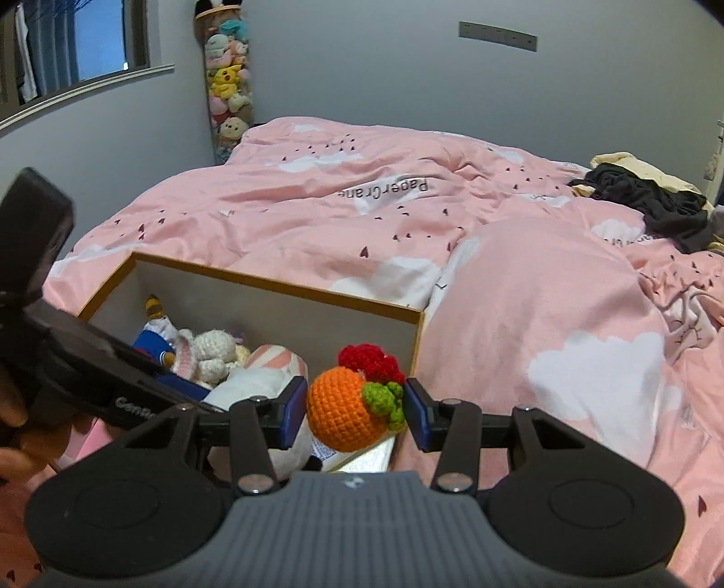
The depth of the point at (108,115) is 103.3 cm.
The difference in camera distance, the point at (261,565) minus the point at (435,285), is -35.5 cm.
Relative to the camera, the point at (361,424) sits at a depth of 13.2 cm.
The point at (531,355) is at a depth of 19.9 cm.
